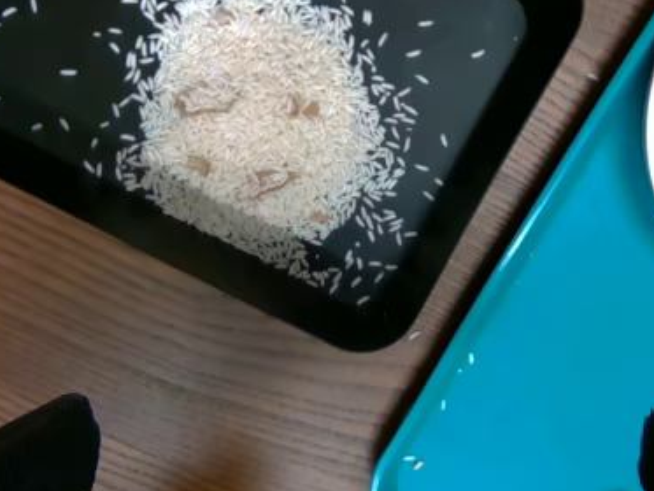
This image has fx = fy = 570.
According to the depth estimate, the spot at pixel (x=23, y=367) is 30 centimetres from the camera.
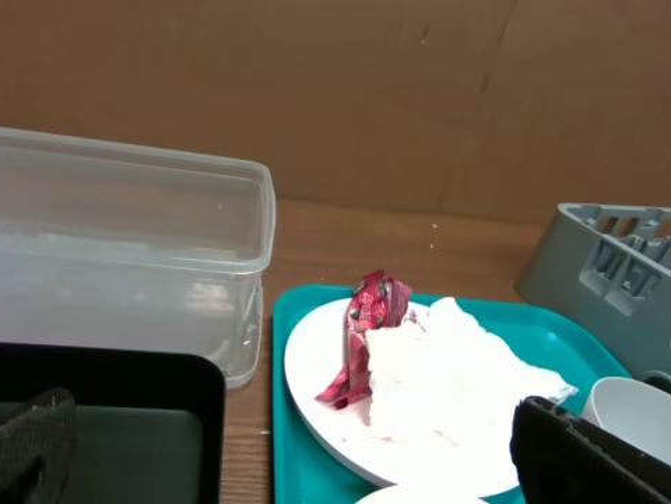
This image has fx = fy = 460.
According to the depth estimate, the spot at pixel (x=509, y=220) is 71 centimetres from the camera.
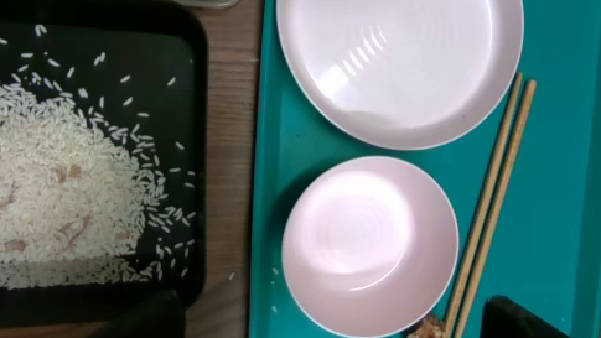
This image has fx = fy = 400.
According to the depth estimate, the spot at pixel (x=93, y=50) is 27 centimetres from the camera.
